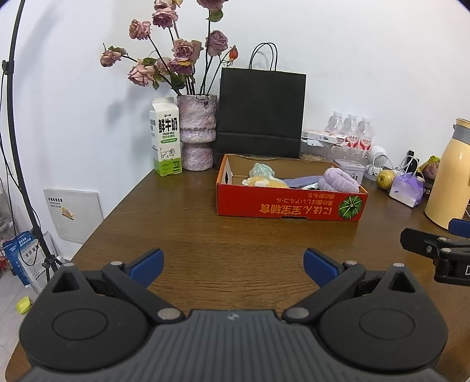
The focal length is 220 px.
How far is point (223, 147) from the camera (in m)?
0.66
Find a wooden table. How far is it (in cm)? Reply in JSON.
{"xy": [235, 244], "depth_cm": 37.1}
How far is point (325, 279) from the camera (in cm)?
10.6
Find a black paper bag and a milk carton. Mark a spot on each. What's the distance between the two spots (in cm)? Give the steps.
Black paper bag: pixel (261, 115), depth ≈ 61.5 cm
Milk carton: pixel (164, 137), depth ≈ 60.1 cm
Gap in the image plane ≈ 29.0 cm
Depth gap = 61.5 − 60.1 = 1.4 cm
Distance = √(gap in the image plane² + depth gap²) = √(29.0² + 1.4²) = 29.0 cm
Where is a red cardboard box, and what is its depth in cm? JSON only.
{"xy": [290, 205], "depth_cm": 43.2}
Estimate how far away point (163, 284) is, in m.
0.28
